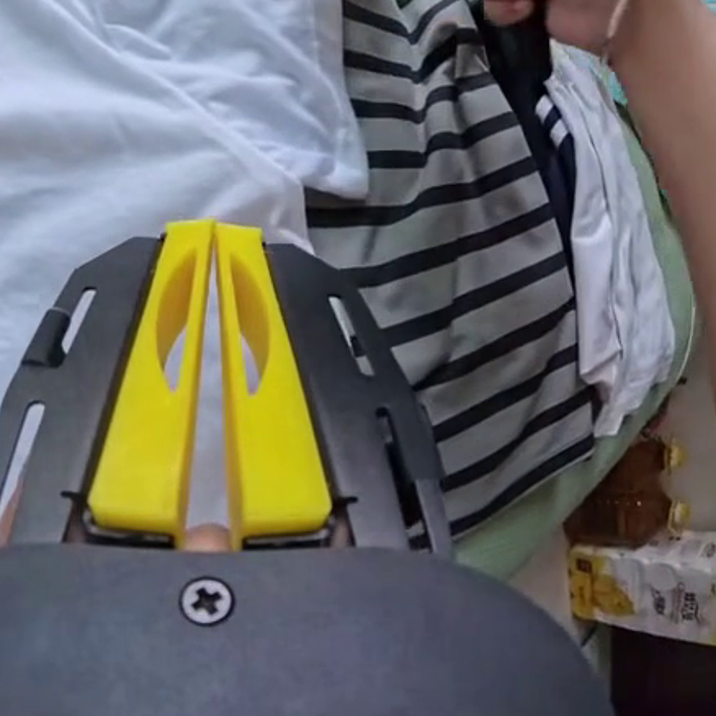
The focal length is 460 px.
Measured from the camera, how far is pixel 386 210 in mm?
296

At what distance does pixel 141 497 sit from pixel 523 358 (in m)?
0.320

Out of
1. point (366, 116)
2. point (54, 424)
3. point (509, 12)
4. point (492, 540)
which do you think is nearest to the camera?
point (54, 424)

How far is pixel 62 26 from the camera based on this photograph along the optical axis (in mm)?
182

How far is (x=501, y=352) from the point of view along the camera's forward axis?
0.334 meters

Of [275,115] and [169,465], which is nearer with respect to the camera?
[169,465]

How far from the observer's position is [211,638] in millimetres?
50

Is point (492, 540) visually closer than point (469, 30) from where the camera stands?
No

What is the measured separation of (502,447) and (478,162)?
0.690 feet

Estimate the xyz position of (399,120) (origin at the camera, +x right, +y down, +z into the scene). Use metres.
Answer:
(0.038, -0.169, 0.310)

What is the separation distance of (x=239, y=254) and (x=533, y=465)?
326 mm

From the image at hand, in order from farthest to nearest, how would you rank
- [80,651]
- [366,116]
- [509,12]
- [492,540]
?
1. [492,540]
2. [366,116]
3. [509,12]
4. [80,651]

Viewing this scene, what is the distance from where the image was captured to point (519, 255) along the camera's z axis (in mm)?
350

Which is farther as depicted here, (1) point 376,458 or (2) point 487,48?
(2) point 487,48

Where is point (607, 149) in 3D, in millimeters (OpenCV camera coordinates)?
(248, -176, 386)

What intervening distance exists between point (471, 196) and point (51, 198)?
0.298m

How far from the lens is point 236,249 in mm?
109

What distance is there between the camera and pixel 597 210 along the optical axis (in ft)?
1.207

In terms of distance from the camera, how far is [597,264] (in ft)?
1.197

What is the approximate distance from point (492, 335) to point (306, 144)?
0.186 m

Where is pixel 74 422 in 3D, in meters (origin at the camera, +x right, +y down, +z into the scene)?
(-0.046, 0.013, 0.067)

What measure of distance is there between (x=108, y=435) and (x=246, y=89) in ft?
0.720

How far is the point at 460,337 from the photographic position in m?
0.316
